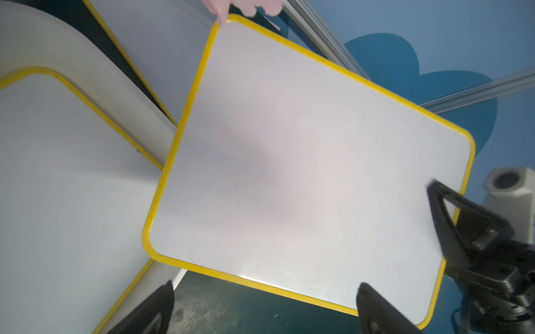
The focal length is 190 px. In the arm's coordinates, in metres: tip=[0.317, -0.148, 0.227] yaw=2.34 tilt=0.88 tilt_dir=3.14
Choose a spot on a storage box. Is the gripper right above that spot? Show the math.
Storage box: at (101, 86)
Going straight down, the gripper lands at: (206, 253)
Gap right in the picture: about -0.076 m
Gap up in the picture: about 0.149 m
Picture right, in the arm's axes = (cos(yaw), sin(yaw)) = (cos(2.34), sin(2.34)) = (-0.696, 0.718)
Picture up, in the arm's axes = (-sin(yaw), cos(yaw)) = (-0.718, -0.696)
Move = gap right * picture right + gap up * picture up = -0.076 * (-0.696, 0.718) + 0.149 * (-0.718, -0.696) = (-0.054, -0.158) m
Goal = tip + move = (0.317, -0.148) + (-0.054, -0.158) = (0.263, -0.306) m
Length of the move = sqrt((-0.054)^2 + (-0.158)^2) = 0.167 m
Lined up (within 0.02 m)? 0.167 >= 0.02, so no
